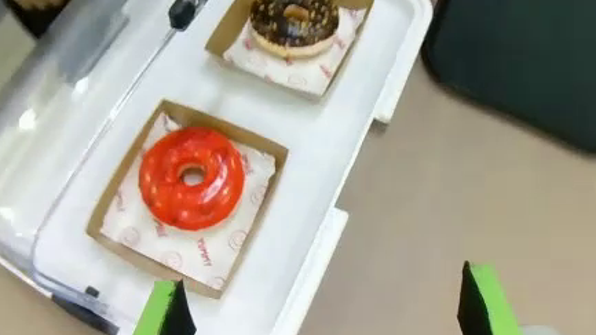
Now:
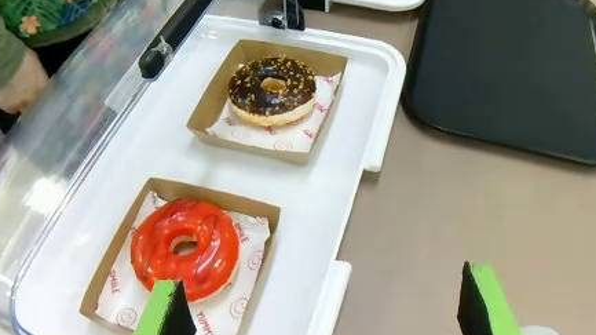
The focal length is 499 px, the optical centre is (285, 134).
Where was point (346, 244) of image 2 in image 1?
[346, 192]
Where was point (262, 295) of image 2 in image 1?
[260, 230]
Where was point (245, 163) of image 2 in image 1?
[259, 92]
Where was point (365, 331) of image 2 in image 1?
[352, 278]
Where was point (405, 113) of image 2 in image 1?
[423, 64]
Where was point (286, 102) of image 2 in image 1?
[307, 37]
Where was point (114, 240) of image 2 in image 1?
[124, 161]
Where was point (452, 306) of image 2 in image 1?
[435, 267]
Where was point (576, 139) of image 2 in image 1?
[583, 122]
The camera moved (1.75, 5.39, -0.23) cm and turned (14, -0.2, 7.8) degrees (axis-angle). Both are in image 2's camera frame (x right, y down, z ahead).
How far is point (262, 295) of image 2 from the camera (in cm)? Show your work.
Same point in image 1: (260, 230)
Lens distortion: too large to triangulate
Estimated depth ≈ 40.0 cm
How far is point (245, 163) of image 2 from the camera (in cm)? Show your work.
Same point in image 1: (259, 92)
Lens distortion: small
Without the rotation = (259, 92) rotated by (-14, 0.2, -7.8) degrees = (263, 218)
Parallax in y = 218 - 163 = 55 px
Pixels from centre = 218 - 134 = 84 px
Depth = (focal length * move down - pixels from centre * move ahead) / parallax = (499 * 5.39 - 84 * (-0.23)) / 55 = (2689.61 - (-19.32)) / 55 = 2708.93 / 55 = 49.3 cm
